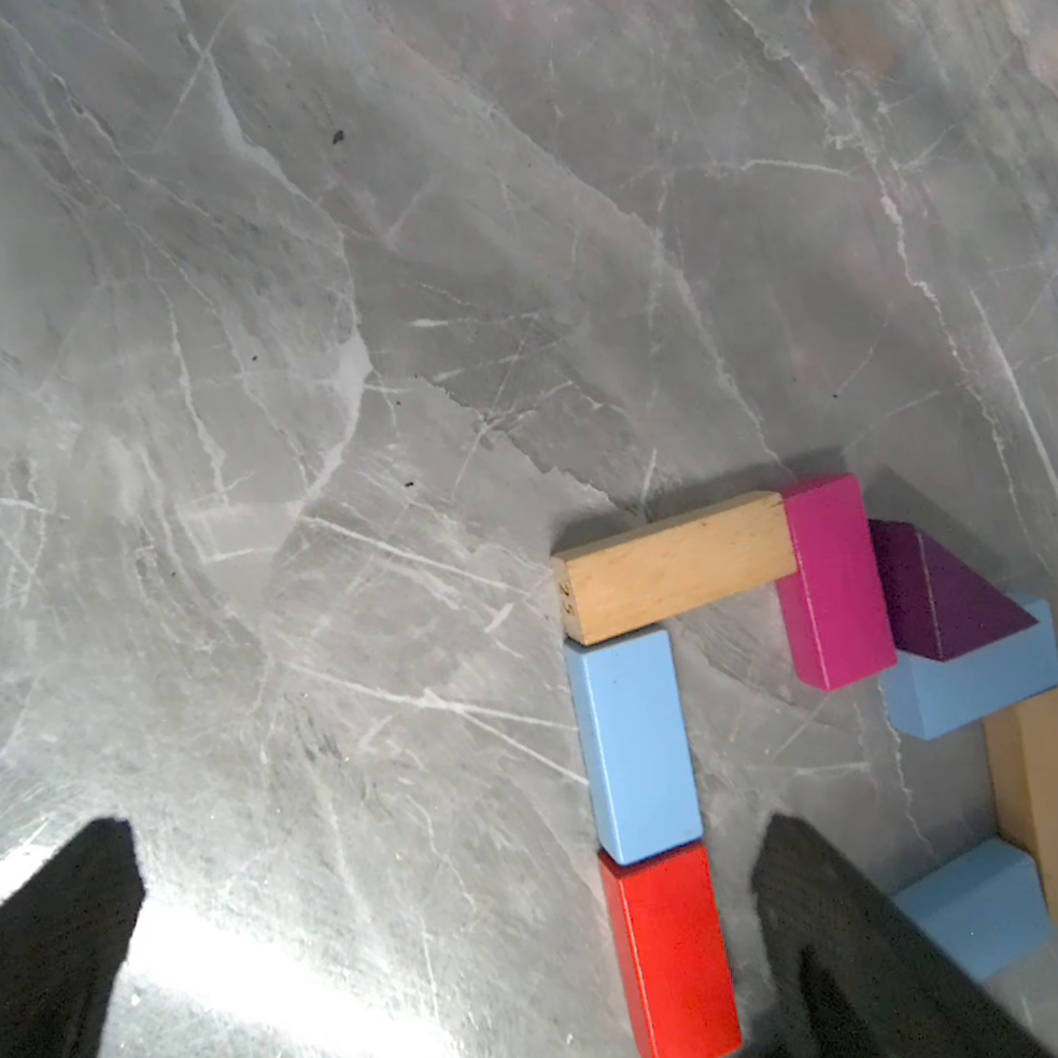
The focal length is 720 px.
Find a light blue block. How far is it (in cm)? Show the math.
Location: (626, 690)
Edges: (615, 639), (655, 853)
Size in pixels = √((655 − 615)² + (853 − 639)²) = 218 px
Physical size ≈ 6.1 cm
Depth = focal length × physical size / size in pixels = 720 × 6.1 / 218 = 20.1 cm
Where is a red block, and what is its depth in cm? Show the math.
Location: (662, 901)
Edges: (621, 970), (725, 949)
Size in pixels = √((725 − 621)² + (970 − 949)²) = 106 px
Physical size ≈ 3.3 cm
Depth = focal length × physical size / size in pixels = 720 × 3.3 / 106 = 22.4 cm
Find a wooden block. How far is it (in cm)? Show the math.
Location: (720, 551)
Edges: (562, 603), (788, 528)
Size in pixels = √((788 − 562)² + (603 − 528)²) = 238 px
Physical size ≈ 7.7 cm
Depth = focal length × physical size / size in pixels = 720 × 7.7 / 238 = 23.3 cm
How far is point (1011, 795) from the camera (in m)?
0.256
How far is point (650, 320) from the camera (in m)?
0.236
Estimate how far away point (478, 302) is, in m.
0.223
